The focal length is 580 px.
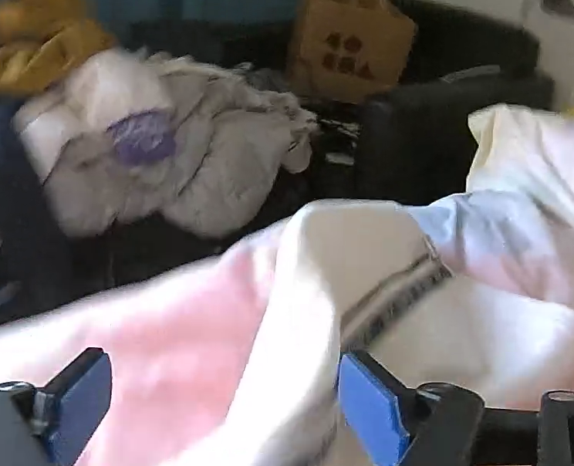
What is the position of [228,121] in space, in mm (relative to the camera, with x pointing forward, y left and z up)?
(999, 101, 196)

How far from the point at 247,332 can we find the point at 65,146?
1.925 feet

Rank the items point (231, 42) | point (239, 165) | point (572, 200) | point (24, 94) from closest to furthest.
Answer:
point (572, 200), point (24, 94), point (239, 165), point (231, 42)

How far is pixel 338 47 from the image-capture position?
1.458m

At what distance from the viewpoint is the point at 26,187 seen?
0.773m

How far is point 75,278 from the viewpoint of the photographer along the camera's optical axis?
851 millimetres

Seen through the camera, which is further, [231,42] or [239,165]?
[231,42]

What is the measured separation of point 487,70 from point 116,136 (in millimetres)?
930

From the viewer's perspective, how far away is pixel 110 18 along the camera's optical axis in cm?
126.4

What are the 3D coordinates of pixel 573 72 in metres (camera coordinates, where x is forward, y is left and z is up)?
(1.384, -0.785, 0.425)

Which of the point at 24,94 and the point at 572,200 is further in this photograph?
the point at 24,94

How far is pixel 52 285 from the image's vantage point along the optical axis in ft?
2.647

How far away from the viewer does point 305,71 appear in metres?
1.490

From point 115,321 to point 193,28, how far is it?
40.22 inches

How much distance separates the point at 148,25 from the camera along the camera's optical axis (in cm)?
119.3

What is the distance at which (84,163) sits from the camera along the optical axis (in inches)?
33.33

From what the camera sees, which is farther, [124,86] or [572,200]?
[124,86]

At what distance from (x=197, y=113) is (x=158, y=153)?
4.23 inches

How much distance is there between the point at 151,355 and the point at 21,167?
0.558 metres

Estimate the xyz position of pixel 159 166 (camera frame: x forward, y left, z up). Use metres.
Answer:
(0.907, 0.204, 0.107)

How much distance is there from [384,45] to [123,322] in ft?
4.186

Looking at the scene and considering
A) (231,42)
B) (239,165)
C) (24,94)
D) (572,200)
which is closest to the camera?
(572,200)

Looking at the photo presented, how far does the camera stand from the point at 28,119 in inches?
31.74
